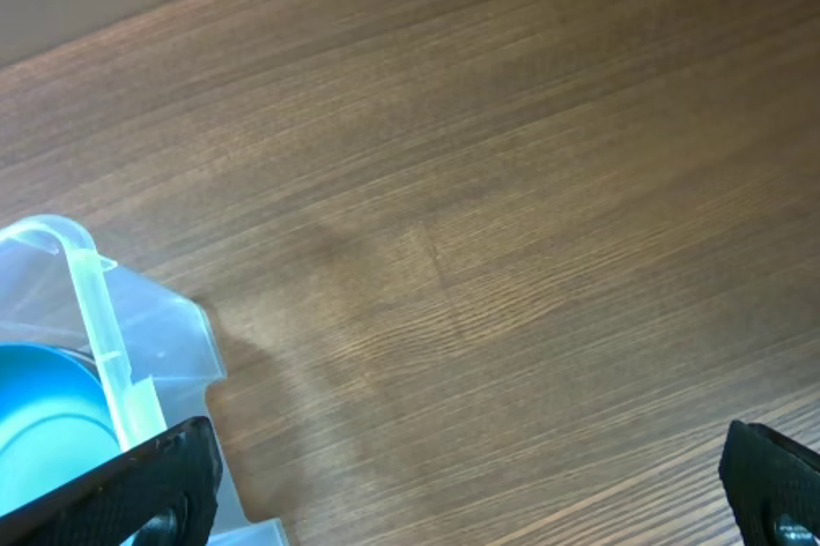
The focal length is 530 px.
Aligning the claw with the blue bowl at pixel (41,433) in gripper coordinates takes 28.7 cm left and 17.6 cm down.
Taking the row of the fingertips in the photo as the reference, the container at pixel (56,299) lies above it.
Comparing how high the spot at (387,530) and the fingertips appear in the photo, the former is lower.
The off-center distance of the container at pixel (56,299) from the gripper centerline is 25.7 cm left.
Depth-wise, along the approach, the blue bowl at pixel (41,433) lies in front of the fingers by 18.5 cm.
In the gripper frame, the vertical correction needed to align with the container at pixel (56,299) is 8.5 cm down.
